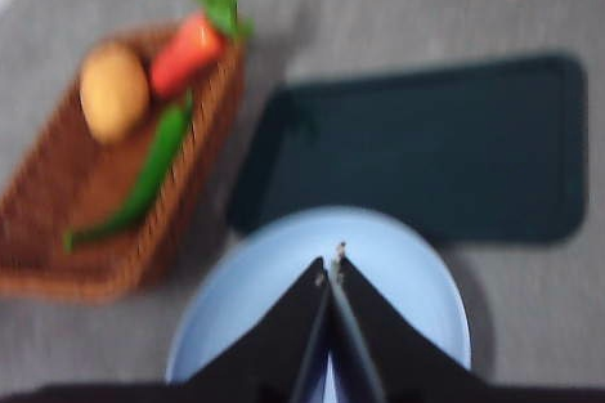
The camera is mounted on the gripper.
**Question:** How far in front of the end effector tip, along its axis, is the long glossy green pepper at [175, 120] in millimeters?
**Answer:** 409 millimetres.

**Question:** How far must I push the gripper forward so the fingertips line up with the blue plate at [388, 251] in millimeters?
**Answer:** 234 millimetres.

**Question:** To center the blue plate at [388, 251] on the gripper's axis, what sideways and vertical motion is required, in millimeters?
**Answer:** 38 millimetres to the right, then 125 millimetres down.

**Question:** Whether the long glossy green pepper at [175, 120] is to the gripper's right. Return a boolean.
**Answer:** False

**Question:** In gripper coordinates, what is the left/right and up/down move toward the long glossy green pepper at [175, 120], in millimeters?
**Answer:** 143 millimetres to the left, then 87 millimetres down.

